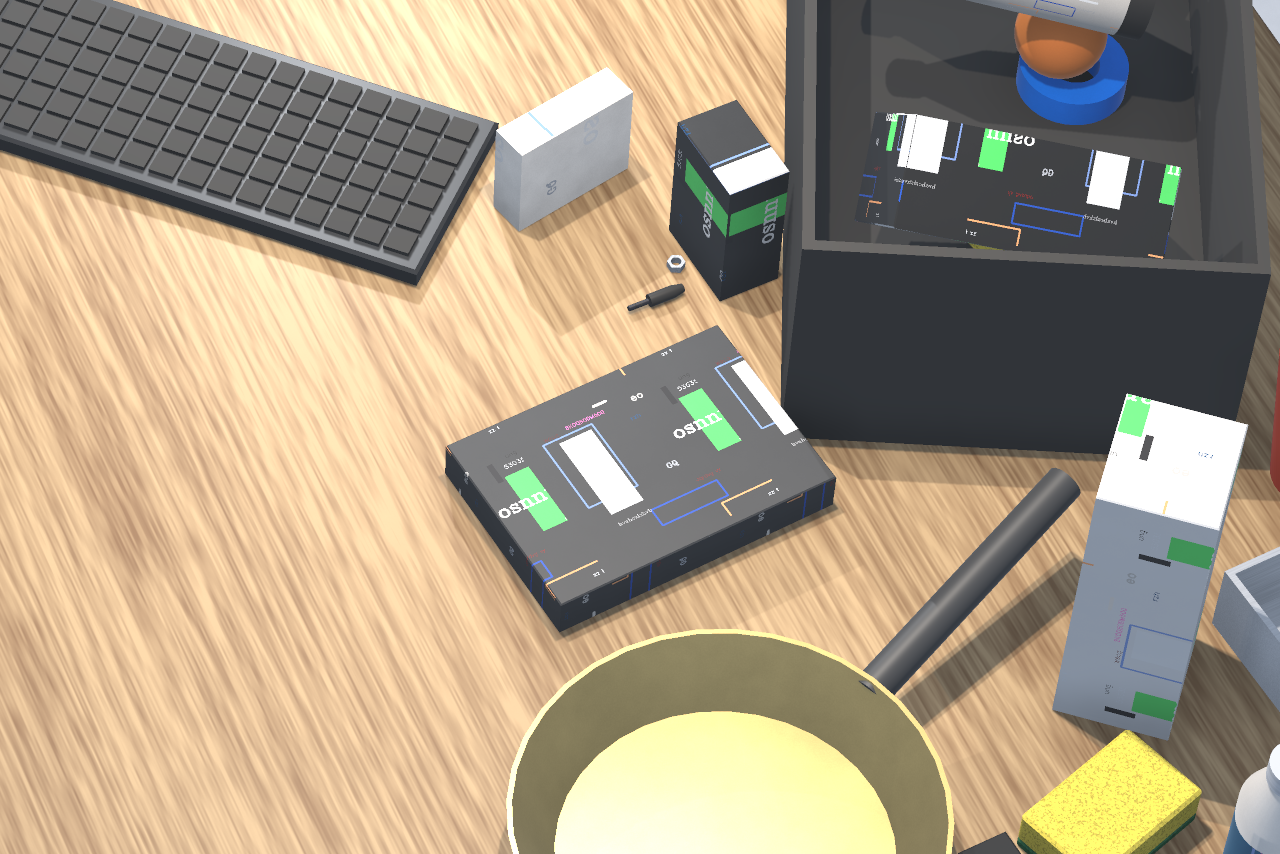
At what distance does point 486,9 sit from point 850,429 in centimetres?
39.6

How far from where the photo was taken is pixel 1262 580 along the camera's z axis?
8.584 feet

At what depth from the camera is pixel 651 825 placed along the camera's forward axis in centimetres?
252.7

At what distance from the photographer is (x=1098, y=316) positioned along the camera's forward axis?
8.544ft

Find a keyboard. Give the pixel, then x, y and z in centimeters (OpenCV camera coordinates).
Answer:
[235, 132], at (-24.4, -17.8, 280.5)

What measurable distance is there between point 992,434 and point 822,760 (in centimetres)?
24.6

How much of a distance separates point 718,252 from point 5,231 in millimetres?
425

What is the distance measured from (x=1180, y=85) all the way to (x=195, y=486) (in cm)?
67.6

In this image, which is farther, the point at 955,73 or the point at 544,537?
the point at 955,73

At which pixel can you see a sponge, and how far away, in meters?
(1113, 805), 2.520 meters

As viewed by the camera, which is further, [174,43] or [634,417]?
[174,43]

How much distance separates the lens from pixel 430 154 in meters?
2.802

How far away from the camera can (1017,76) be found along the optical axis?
2.869m

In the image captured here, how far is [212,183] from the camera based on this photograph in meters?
2.776

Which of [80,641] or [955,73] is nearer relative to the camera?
[80,641]

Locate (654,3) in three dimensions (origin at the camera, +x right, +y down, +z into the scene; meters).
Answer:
(0.009, -0.265, 2.905)

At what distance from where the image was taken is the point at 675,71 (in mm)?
2871

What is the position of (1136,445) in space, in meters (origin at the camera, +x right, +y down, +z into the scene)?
(0.262, 0.010, 2.457)

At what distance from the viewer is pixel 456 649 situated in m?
2.597
